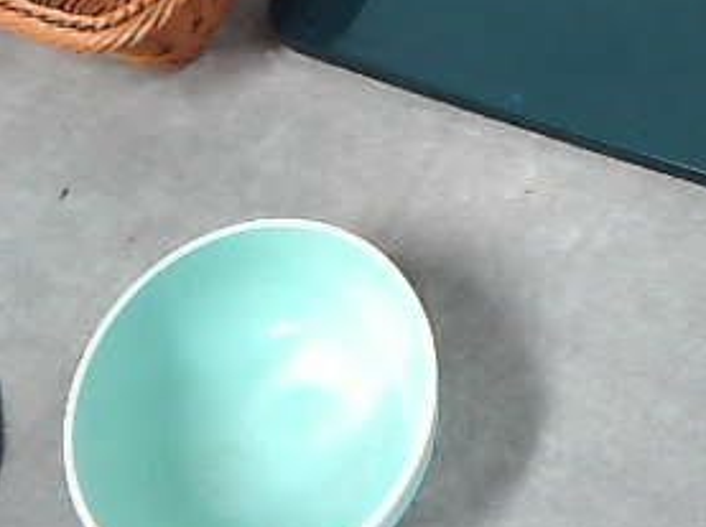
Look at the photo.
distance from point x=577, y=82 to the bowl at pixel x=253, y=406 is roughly 17.1 cm
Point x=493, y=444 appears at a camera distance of 39.0 cm.
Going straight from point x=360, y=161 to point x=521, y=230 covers 7.4 cm.
